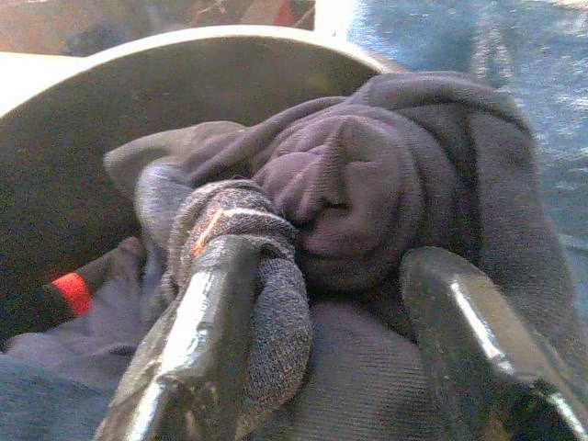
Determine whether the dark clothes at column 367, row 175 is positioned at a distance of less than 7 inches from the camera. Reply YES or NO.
YES.
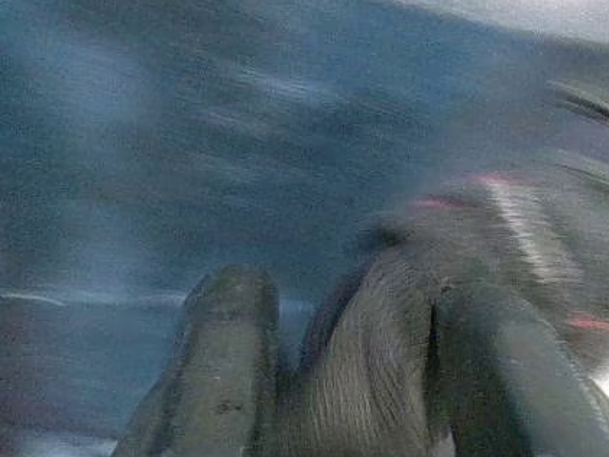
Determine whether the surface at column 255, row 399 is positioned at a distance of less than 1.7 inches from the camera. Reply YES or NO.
NO.
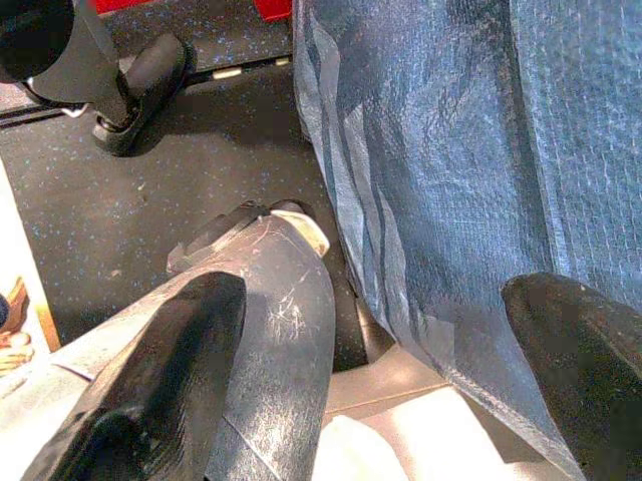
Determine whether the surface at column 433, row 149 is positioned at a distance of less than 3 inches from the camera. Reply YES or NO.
NO.
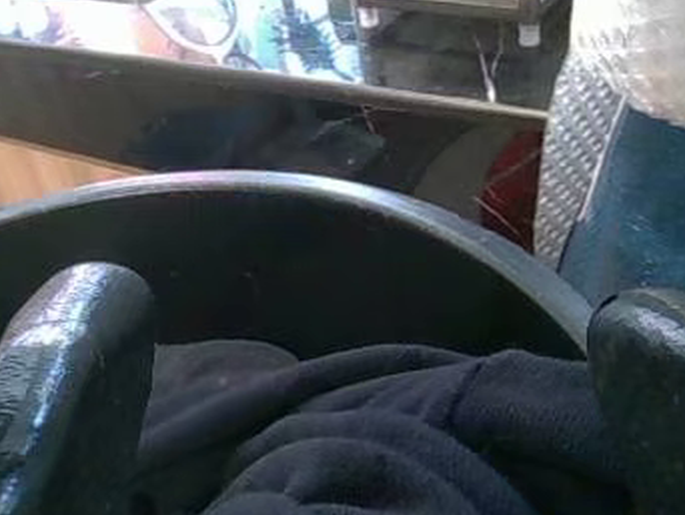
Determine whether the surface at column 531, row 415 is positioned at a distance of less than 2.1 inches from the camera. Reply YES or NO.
NO.
